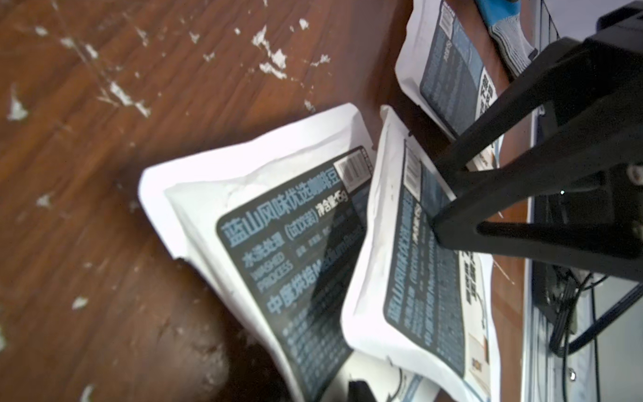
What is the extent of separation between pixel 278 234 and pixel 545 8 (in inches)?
20.53

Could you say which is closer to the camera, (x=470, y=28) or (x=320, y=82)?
(x=320, y=82)

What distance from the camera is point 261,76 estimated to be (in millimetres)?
113

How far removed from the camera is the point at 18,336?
62 mm

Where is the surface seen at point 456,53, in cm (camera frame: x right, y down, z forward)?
(8.8, -8.9, 20.9)

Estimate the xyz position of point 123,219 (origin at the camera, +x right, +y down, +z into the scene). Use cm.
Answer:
(-4.9, 0.4, 7.7)

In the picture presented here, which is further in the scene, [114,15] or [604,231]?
[604,231]

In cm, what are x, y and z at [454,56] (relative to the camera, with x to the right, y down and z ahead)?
(8.5, -8.6, 20.5)

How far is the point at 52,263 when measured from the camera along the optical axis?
2.65 inches

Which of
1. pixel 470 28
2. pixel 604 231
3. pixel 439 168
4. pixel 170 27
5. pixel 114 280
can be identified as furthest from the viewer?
pixel 470 28

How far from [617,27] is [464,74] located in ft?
0.274

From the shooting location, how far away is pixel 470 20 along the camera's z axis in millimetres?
258

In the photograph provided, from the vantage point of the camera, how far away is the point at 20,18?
7.2 cm

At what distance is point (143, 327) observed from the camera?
0.246 feet

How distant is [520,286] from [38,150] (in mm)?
275

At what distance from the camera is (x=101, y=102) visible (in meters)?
0.079

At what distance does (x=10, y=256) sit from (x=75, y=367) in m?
0.026

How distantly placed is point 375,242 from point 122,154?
7.8cm

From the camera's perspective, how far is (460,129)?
18.8 centimetres

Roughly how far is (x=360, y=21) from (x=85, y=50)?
0.120 m

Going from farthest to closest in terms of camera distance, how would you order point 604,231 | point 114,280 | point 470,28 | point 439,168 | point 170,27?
1. point 470,28
2. point 439,168
3. point 604,231
4. point 170,27
5. point 114,280

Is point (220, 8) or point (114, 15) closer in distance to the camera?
point (114, 15)

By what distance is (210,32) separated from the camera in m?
0.103
